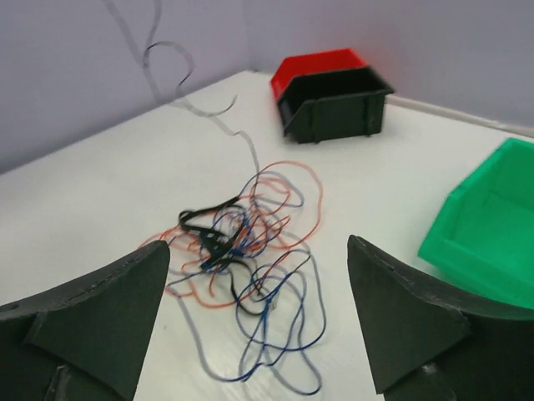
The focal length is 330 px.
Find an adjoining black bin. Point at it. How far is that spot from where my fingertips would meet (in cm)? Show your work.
Where the fingertips would meet: at (257, 245), depth ≈ 14.9 cm
Adjoining black bin: at (332, 104), depth ≈ 50.9 cm
Forward = object depth - fingertip depth = 50.9 - 14.9 = 36.0 cm
Right of the fingertips ≈ 10.4 cm
Down from the fingertips ≈ -17.1 cm
Total distance = √(forward² + right² + down²) = √(36.0² + 10.4² + (-17.1)²) = 41.2 cm
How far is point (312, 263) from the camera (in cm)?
36.1
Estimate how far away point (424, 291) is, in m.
0.09
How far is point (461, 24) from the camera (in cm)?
53.4
